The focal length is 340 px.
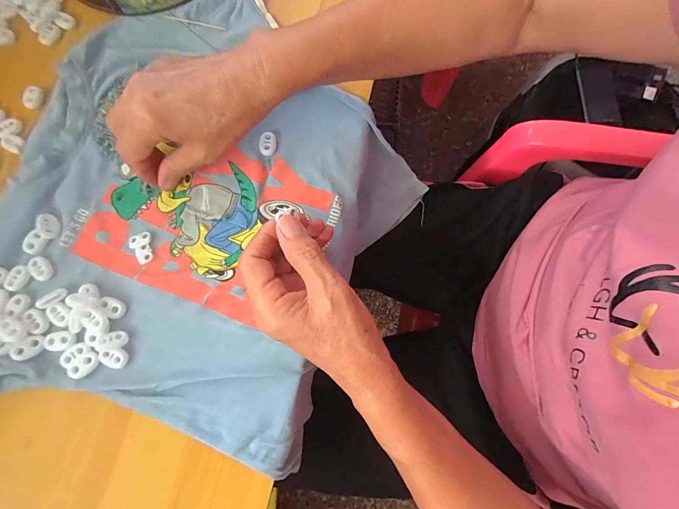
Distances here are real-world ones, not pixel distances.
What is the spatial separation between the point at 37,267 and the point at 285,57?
0.865 feet

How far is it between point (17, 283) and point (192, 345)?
6.04 inches

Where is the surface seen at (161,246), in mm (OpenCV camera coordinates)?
(-154, -7, 292)

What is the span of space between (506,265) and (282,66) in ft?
0.96

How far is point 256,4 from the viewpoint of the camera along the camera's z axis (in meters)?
0.35

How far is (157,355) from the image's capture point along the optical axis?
10.67 inches

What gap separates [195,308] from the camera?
28.1cm

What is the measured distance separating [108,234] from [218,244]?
9.7 cm

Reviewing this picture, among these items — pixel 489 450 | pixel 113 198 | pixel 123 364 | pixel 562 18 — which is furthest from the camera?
pixel 489 450

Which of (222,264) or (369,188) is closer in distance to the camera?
(222,264)

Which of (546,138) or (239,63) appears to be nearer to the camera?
(239,63)

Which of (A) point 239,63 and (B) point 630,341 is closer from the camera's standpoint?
(B) point 630,341

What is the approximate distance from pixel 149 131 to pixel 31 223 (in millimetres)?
151

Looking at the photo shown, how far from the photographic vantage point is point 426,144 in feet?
2.95

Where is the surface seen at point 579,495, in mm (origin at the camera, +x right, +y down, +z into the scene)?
(218, 219, 307)

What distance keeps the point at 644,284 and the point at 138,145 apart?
0.34 m

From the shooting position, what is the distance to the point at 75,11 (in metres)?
0.34

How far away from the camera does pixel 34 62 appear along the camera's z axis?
328mm

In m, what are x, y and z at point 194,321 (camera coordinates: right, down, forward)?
(-0.120, 0.056, 0.279)

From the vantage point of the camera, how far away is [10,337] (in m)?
0.26

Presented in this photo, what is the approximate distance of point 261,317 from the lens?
216 millimetres

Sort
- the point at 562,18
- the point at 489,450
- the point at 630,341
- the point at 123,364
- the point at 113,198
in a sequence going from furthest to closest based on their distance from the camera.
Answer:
1. the point at 489,450
2. the point at 113,198
3. the point at 123,364
4. the point at 562,18
5. the point at 630,341

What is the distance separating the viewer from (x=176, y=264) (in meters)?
0.29
